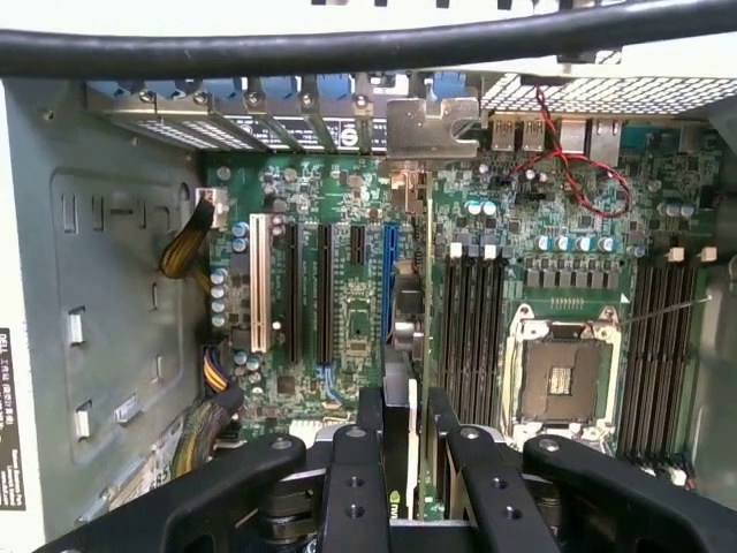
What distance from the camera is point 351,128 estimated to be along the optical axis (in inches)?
7.92

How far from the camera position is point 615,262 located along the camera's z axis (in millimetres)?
289

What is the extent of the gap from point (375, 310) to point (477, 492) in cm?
21.2

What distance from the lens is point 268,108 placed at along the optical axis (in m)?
0.173

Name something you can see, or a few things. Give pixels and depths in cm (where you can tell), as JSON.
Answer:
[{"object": "gpu", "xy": [412, 403]}, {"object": "CPU socket", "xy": [563, 373], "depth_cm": 29.8}]

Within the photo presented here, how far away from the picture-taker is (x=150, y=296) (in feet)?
0.760

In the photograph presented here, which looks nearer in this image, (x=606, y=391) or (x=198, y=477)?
(x=198, y=477)

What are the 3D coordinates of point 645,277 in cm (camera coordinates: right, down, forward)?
(17.7, -0.3, 28.6)

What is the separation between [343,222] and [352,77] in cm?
12.5

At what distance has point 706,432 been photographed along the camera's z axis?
0.952 feet

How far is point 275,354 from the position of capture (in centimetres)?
29.7

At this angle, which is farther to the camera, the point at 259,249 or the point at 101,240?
the point at 259,249

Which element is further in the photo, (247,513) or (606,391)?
(606,391)

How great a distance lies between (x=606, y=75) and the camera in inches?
5.16

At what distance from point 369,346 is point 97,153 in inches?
7.31

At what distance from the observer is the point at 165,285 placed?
0.248 meters

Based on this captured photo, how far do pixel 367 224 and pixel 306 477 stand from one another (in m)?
0.204

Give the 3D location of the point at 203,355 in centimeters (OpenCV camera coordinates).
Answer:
(-10.0, 4.5, 27.4)
